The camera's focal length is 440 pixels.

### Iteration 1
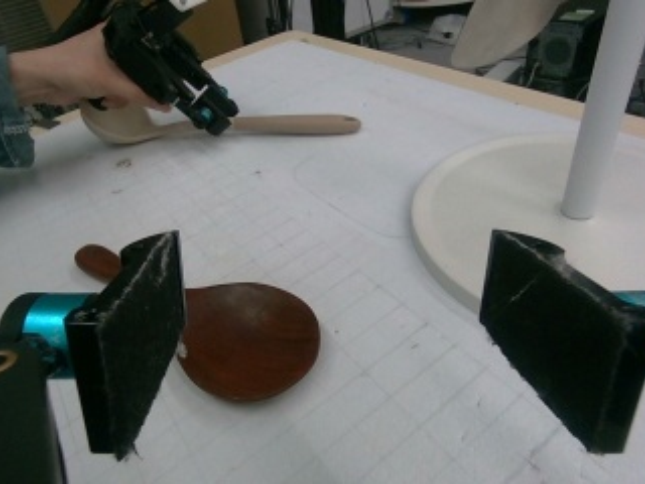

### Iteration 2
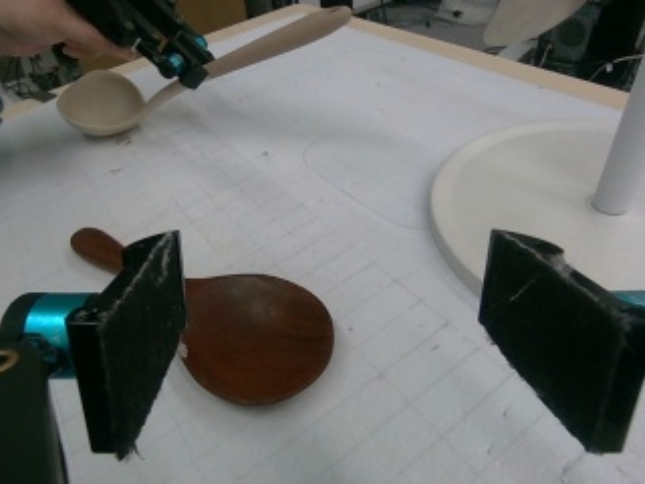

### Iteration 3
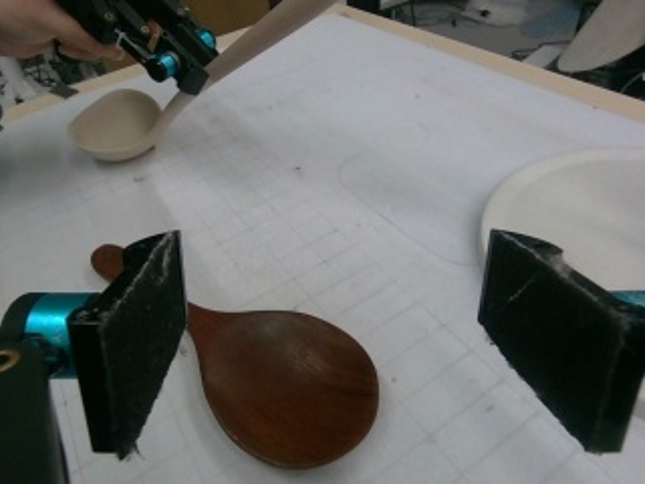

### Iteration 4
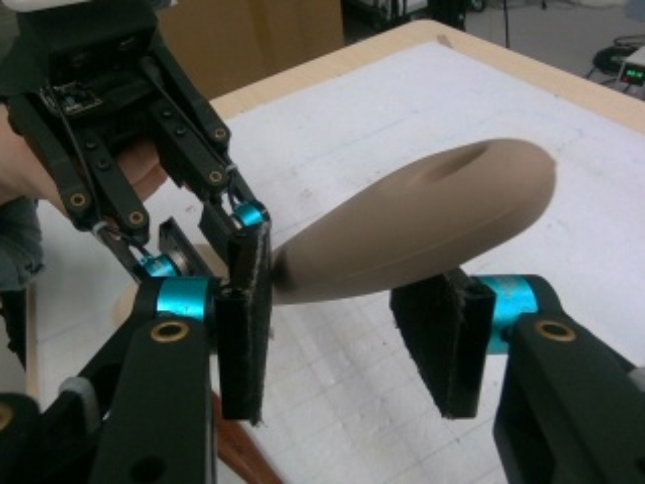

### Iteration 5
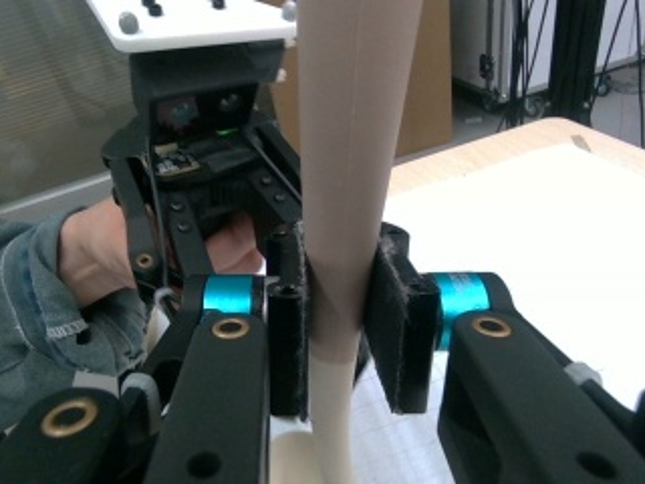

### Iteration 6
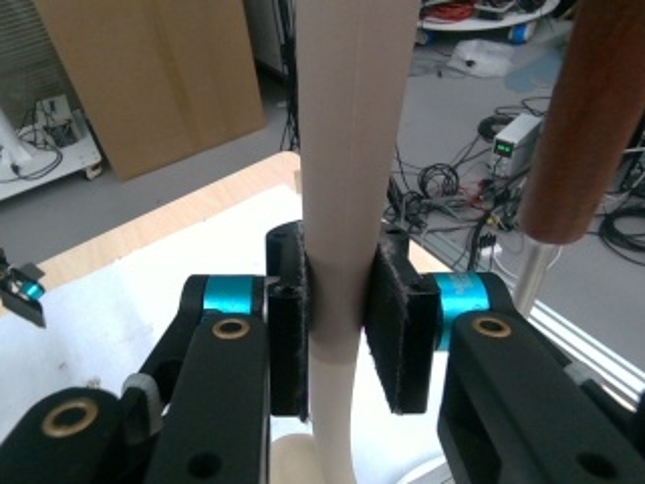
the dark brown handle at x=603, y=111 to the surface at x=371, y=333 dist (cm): 6.6
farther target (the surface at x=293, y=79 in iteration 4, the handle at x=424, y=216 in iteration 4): surface at x=293, y=79 in iteration 4
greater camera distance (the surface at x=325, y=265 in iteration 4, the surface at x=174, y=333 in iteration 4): surface at x=325, y=265 in iteration 4
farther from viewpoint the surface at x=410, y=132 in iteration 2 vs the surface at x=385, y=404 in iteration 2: surface at x=410, y=132 in iteration 2
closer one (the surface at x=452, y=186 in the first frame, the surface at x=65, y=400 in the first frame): surface at x=65, y=400 in the first frame
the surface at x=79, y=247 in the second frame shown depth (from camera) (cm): 29.2
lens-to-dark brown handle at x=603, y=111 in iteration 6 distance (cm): 9.2
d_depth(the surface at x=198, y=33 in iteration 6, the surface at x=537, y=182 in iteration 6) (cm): 160.3
